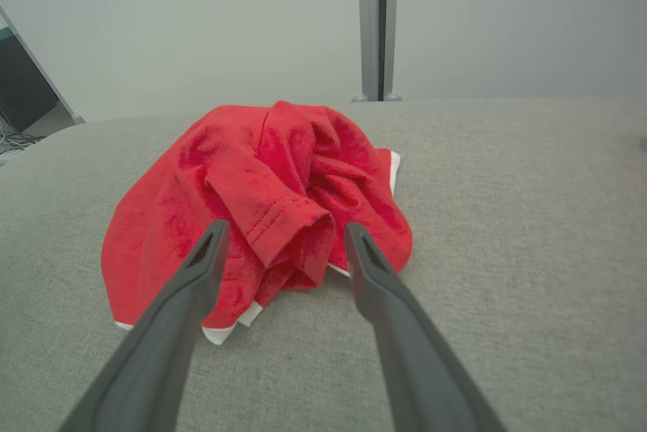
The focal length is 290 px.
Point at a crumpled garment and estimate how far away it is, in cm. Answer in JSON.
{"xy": [262, 179], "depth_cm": 14.4}
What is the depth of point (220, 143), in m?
0.158
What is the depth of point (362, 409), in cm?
14.5
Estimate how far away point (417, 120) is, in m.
0.321
